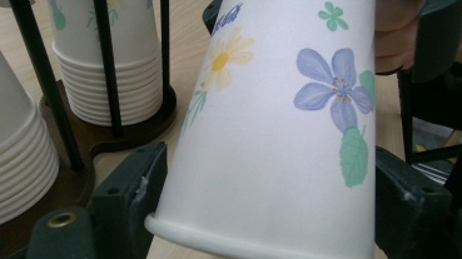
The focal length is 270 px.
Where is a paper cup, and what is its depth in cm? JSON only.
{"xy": [278, 128], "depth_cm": 5.3}
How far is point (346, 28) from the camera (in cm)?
6.4
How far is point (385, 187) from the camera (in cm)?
6.8
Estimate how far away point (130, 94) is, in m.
0.192
